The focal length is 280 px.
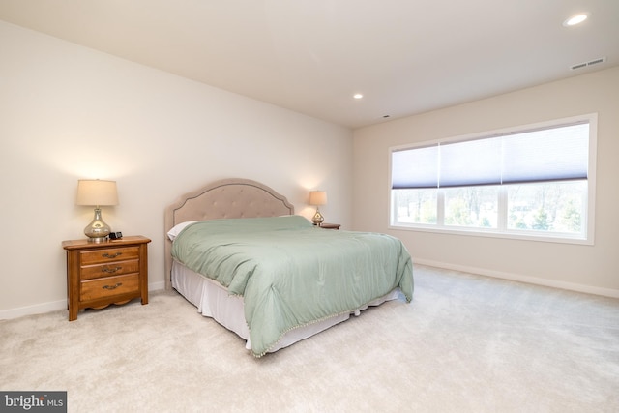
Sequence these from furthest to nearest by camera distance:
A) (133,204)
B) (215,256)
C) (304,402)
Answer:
(133,204)
(215,256)
(304,402)

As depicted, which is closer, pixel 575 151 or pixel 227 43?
pixel 227 43

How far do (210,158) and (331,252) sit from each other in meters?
2.31

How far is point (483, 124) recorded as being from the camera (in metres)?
4.12

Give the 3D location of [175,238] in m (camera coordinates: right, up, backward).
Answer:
(-1.54, -0.37, -3.19)

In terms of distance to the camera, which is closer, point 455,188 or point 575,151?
point 575,151

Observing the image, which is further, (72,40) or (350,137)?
(350,137)

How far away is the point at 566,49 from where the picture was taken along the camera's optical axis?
276 centimetres

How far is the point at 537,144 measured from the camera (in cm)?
371

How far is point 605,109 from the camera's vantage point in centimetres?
320

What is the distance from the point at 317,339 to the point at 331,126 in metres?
4.17

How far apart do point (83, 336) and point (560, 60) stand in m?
5.19

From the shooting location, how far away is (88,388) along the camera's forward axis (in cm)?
156

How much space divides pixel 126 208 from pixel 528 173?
5.07 metres

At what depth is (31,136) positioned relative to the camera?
2.56 meters

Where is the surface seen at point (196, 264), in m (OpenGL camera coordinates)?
(-1.05, -0.54, -2.59)

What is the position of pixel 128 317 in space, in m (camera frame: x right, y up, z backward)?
(-1.64, -1.01, -2.52)

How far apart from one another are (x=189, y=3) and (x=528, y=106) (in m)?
4.16

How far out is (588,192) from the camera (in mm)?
3330

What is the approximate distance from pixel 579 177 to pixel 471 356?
2962 mm

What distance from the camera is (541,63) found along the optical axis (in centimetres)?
303

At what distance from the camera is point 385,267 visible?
284 cm

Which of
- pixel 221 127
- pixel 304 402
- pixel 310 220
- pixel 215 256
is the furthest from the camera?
pixel 310 220
